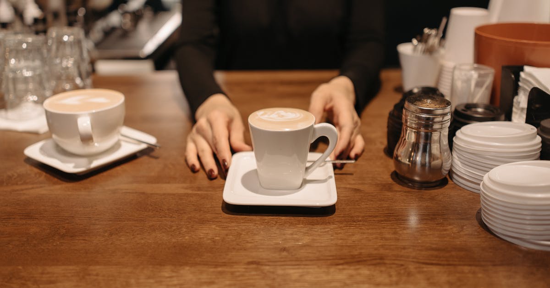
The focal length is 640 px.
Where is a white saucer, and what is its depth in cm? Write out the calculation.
Position in the image: (86, 162)
Edges: (27, 156), (156, 143)
Span in pixels = √((156 − 27)² + (156 − 143)²) = 130 px
True span ≈ 17.4 cm
Depth = focal length × true span ÷ span in pixels = 640 × 17.4 ÷ 130 = 85.7 cm
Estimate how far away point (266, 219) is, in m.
0.738
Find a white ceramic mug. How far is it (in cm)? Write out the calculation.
Position in the image: (286, 145)
Edges: (270, 188), (300, 110)
Span in pixels = √((300 − 270)² + (188 − 110)²) = 84 px
True span ≈ 9.8 cm
Depth = focal length × true span ÷ span in pixels = 640 × 9.8 ÷ 84 = 74.7 cm
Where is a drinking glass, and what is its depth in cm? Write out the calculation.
Position in the image: (68, 59)
Edges: (63, 26), (73, 89)
Span in pixels = √((73 − 63)² + (89 − 26)²) = 64 px
True span ≈ 10.8 cm
Depth = focal length × true span ÷ span in pixels = 640 × 10.8 ÷ 64 = 108.0 cm
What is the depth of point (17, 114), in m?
1.005
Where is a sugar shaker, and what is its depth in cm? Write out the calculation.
Position in the image: (424, 142)
Edges: (420, 186), (428, 94)
Span in pixels = √((428 − 420)² + (186 − 94)²) = 92 px
True span ≈ 11.1 cm
Depth = focal length × true span ÷ span in pixels = 640 × 11.1 ÷ 92 = 77.2 cm
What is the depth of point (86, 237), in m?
0.712
